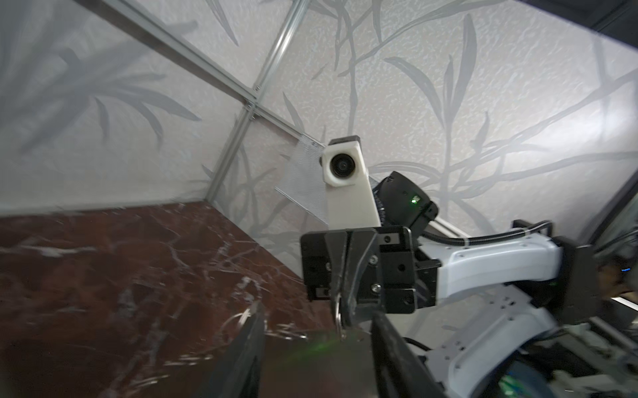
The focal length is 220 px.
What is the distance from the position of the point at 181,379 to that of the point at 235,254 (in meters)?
0.332

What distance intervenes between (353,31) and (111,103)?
67.4 centimetres

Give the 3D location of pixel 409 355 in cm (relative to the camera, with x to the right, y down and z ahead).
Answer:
(2.9, 4.7, 7.1)

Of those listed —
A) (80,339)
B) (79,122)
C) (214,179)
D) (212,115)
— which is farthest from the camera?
(214,179)

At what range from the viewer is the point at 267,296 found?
0.562 meters

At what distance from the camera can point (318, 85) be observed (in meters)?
0.751

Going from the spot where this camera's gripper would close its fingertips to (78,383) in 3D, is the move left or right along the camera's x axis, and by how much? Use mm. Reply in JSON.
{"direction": "left", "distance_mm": 278}

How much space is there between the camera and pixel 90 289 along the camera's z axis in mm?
351

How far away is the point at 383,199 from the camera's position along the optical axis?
27.3cm

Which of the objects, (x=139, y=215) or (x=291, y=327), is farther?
(x=139, y=215)

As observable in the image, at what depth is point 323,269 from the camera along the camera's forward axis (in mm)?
211

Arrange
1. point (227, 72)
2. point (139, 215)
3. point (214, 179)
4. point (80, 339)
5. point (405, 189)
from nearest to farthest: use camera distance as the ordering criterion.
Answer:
point (405, 189), point (80, 339), point (139, 215), point (227, 72), point (214, 179)

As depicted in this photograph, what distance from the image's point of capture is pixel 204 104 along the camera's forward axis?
65.0 cm

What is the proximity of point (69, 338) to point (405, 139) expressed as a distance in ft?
2.587

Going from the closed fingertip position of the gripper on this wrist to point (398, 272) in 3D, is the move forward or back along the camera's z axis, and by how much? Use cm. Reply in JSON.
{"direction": "forward", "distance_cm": 10.2}

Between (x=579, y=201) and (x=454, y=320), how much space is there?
17.47 inches

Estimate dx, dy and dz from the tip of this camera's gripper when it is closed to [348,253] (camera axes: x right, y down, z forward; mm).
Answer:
(24, -11, 77)

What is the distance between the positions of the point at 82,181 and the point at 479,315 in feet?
2.703

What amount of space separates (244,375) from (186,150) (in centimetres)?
73.7

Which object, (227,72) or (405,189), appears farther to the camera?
(227,72)

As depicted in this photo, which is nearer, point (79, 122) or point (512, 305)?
point (512, 305)

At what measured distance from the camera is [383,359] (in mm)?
87

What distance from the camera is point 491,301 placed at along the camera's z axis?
0.381 m

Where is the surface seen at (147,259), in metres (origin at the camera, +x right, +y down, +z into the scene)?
(-0.348, 0.118, 0.456)

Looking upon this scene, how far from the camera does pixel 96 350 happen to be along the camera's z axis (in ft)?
0.962

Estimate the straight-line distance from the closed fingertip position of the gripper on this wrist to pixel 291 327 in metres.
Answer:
0.485

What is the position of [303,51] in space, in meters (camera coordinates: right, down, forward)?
(-0.048, -0.463, 0.758)
